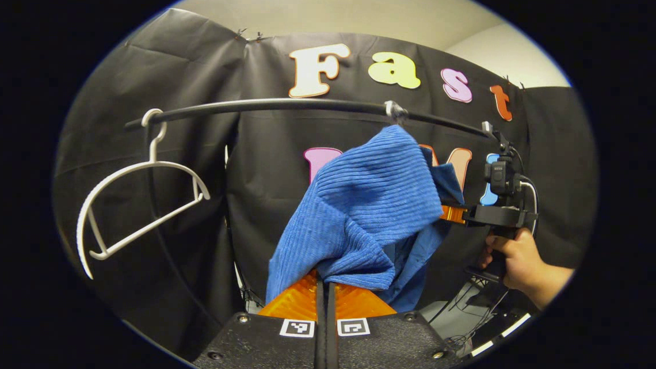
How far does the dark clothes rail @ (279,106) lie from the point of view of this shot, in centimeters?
21.2
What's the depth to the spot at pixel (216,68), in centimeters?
49.8
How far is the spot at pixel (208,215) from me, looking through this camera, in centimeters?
59.2
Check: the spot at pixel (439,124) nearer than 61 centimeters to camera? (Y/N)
Y.
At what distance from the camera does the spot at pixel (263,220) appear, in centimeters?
70.5
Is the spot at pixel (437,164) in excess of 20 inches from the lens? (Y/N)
Y.
